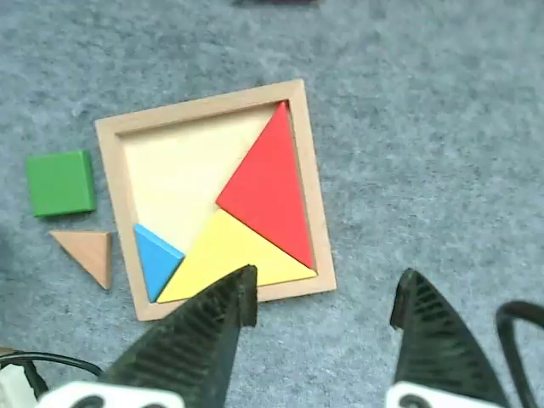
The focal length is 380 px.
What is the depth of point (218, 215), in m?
0.221
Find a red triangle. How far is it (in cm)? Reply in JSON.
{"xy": [268, 191], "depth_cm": 21.8}
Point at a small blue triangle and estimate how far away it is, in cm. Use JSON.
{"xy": [155, 256], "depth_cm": 22.6}
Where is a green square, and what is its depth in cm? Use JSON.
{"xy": [59, 182], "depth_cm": 22.5}
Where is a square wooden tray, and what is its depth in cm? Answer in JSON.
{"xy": [208, 105], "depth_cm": 21.7}
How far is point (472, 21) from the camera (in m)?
0.212
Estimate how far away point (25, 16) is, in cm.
22.4
